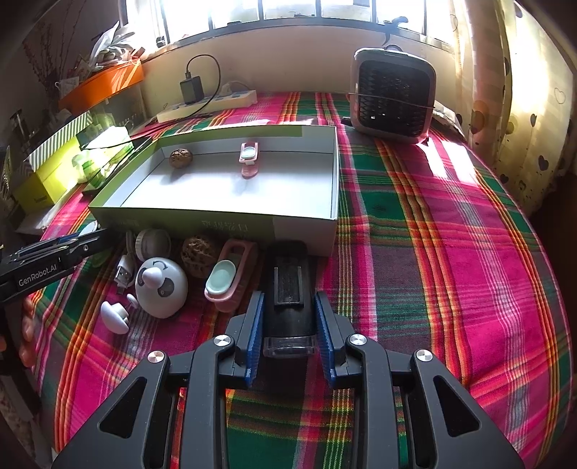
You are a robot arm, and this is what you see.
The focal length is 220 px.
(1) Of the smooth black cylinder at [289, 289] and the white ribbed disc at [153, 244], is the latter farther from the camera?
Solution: Yes
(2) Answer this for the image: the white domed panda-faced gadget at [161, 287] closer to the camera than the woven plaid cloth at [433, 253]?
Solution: Yes
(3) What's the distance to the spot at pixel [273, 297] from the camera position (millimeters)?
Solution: 111 mm
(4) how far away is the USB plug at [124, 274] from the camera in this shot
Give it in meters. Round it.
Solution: 0.13 m
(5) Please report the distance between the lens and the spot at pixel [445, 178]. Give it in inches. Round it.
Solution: 8 in
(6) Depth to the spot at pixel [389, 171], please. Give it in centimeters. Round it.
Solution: 22 cm
